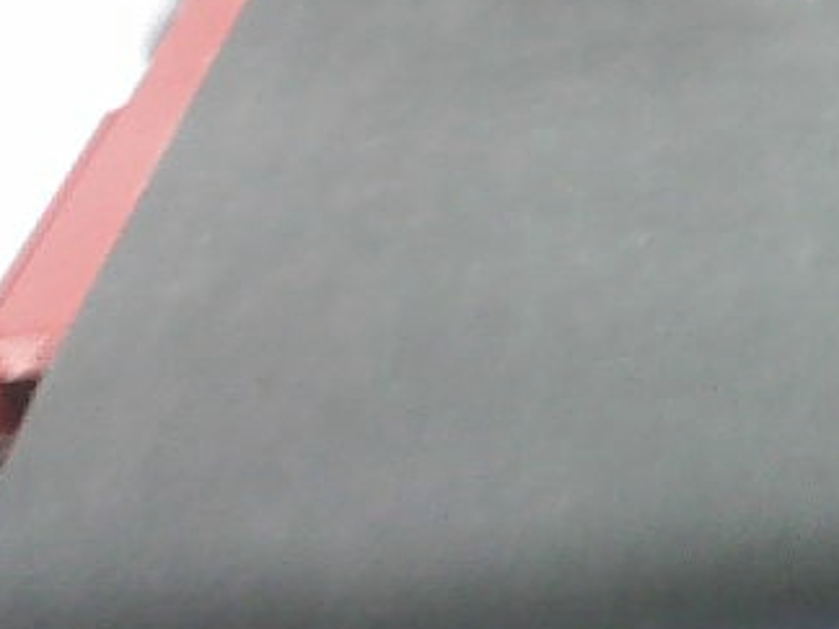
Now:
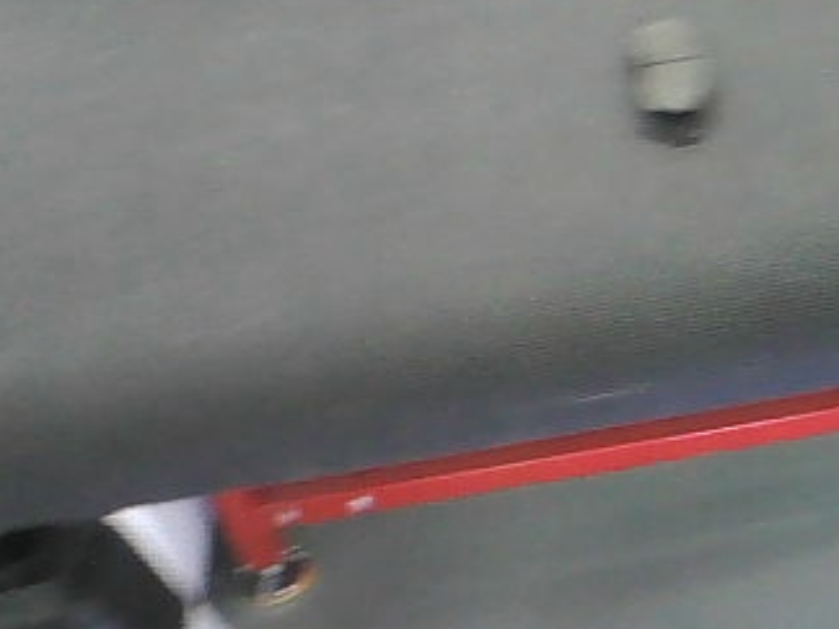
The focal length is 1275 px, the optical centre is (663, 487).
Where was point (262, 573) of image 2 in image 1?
hidden
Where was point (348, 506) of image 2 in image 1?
hidden
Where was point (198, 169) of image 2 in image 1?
[492, 299]
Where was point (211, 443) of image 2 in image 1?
out of view
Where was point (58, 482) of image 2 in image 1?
out of view
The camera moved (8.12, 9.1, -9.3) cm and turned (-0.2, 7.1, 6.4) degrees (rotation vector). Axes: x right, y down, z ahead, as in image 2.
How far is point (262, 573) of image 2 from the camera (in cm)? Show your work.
Match in image 1: hidden, so can't triangulate
Depth by eye ~ 155.7 cm
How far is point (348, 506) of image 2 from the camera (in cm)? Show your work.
Match in image 1: hidden, so can't triangulate
Depth by eye ~ 144.1 cm
